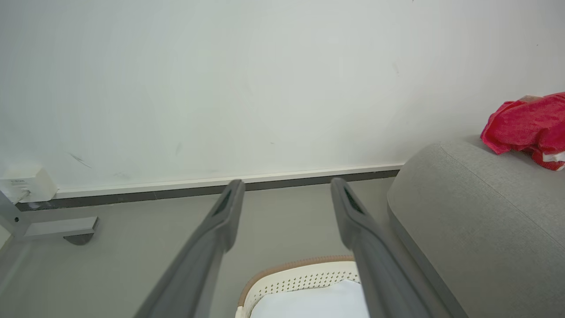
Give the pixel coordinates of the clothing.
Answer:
[527,126]

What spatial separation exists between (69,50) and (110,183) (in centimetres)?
38.1

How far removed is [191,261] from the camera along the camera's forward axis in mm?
67

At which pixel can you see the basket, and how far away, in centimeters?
[300, 275], 45.9 centimeters

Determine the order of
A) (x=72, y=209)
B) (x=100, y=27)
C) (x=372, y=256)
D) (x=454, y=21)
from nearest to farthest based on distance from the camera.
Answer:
(x=372, y=256) < (x=100, y=27) < (x=454, y=21) < (x=72, y=209)

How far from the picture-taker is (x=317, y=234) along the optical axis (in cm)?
68.0

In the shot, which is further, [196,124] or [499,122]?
[196,124]

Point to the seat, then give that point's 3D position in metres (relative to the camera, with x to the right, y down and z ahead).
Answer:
(476, 221), at (0.378, 0.103, 0.410)

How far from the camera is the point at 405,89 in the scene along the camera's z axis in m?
0.68

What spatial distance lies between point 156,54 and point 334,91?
46.7cm

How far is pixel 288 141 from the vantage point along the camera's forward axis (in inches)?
27.89

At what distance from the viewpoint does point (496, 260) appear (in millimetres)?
374

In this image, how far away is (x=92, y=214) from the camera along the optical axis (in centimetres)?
65.6

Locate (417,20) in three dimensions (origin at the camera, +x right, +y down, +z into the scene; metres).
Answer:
(0.358, -0.395, 0.556)

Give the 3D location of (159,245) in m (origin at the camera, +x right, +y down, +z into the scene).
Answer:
(-0.353, 0.219, 0.604)

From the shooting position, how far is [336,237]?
0.68 m

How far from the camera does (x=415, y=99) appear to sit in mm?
712

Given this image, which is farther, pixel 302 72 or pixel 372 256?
pixel 302 72

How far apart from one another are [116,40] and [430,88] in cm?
88.2

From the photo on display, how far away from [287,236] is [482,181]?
494 millimetres
